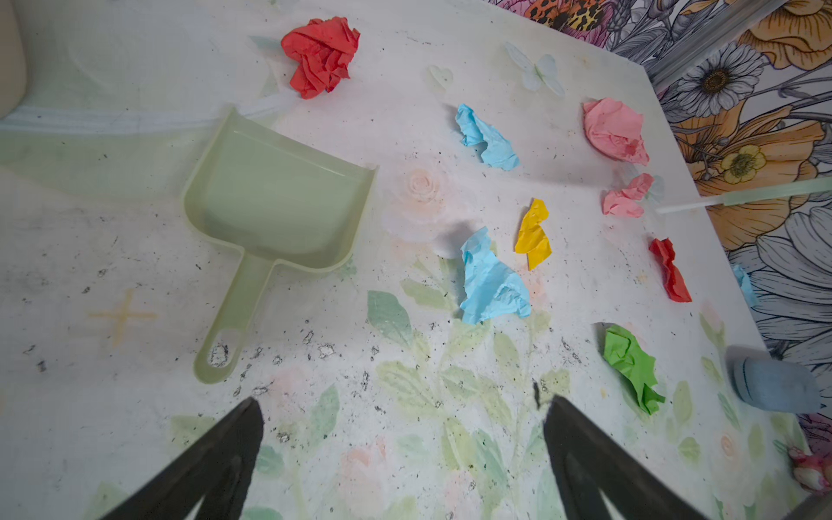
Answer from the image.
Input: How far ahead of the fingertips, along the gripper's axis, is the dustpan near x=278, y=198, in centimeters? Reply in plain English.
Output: The gripper's remaining advance to be level with the dustpan near x=278, y=198 is 17.2 centimeters.
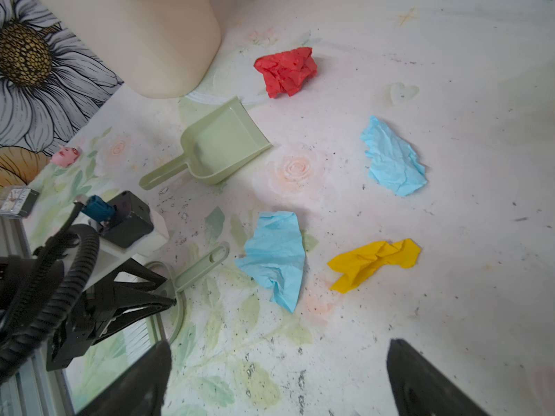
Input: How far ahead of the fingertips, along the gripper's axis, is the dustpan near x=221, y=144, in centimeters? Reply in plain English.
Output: The gripper's remaining advance to be level with the dustpan near x=221, y=144 is 31.2 centimeters.
